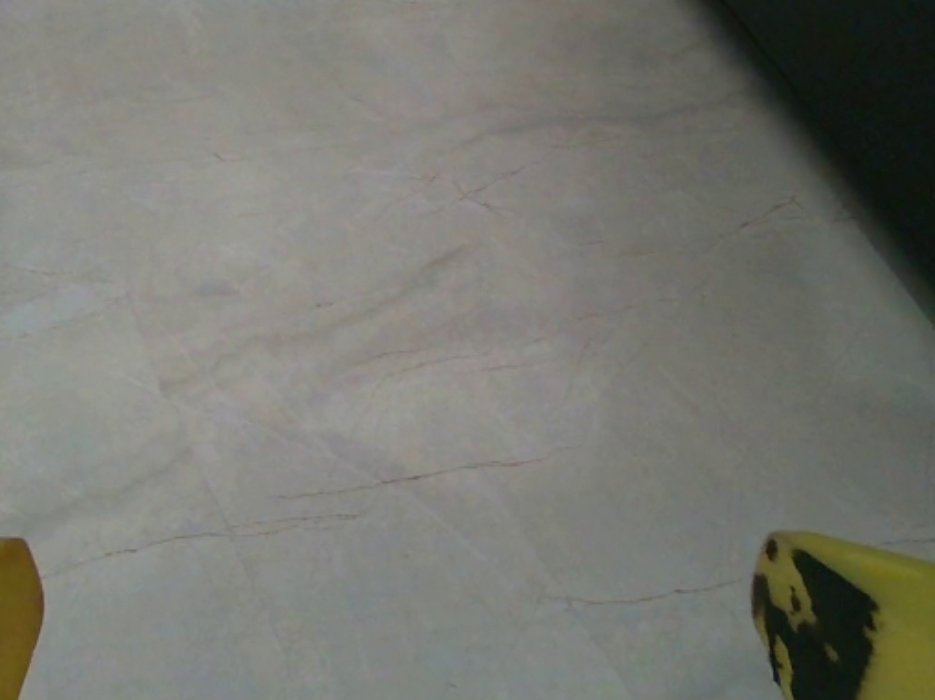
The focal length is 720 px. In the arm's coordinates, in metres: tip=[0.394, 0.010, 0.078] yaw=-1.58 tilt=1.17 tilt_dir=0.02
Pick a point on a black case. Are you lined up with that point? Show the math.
Black case: at (833, 43)
Spot straight below the gripper: (415, 695)
Gap right in the picture: about 0.124 m
Gap up in the picture: about 0.153 m
Picture right, in the arm's axes = (cos(yaw), sin(yaw)) = (cos(-1.58), sin(-1.58)) = (-0.009, -1.000)
Picture up, in the arm's axes = (-sin(yaw), cos(yaw)) = (1.000, -0.009)
Move = gap right * picture right + gap up * picture up = 0.124 * (-0.009, -1.000) + 0.153 * (1.000, -0.009) = (0.152, -0.125) m
Goal = tip + move = (0.394, 0.010) + (0.152, -0.125) = (0.546, -0.115) m
Distance to move = sqrt(0.152^2 + (-0.125)^2) = 0.197 m
Lined up (within 0.02 m)? 0.197 >= 0.02, so no
